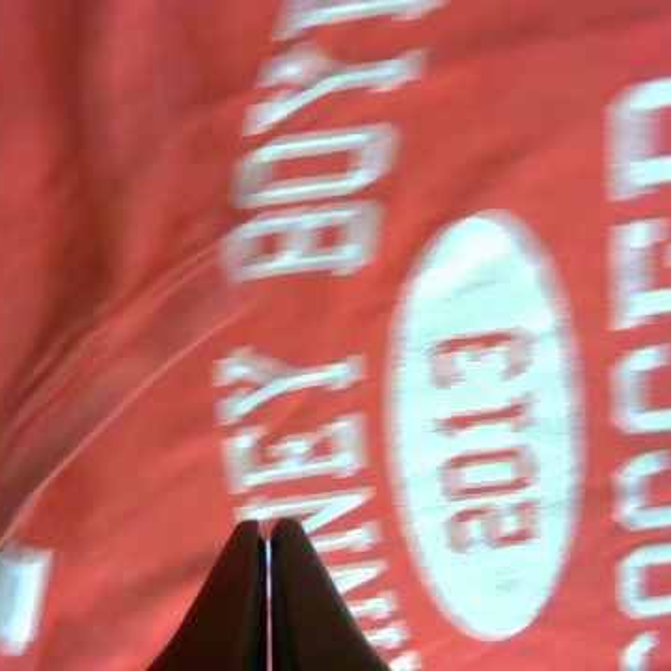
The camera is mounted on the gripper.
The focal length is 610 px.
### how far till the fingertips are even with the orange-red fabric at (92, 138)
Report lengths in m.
about 0.112 m

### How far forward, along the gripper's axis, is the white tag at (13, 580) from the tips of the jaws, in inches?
about 3.0 in

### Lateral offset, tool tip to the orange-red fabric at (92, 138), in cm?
left 5.2 cm

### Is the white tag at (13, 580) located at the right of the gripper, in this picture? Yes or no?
no

